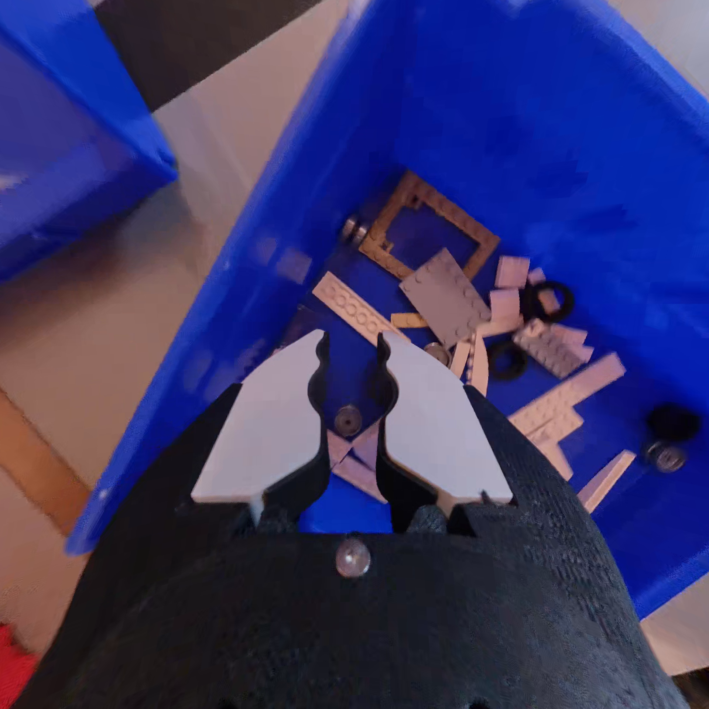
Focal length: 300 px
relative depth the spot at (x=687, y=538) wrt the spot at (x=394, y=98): 6.7 cm
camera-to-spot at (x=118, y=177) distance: 12.4 cm
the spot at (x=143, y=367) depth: 19.4 cm
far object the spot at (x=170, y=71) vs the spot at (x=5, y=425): the spot at (x=5, y=425)
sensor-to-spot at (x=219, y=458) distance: 7.1 cm
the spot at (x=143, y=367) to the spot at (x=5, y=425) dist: 9.8 cm
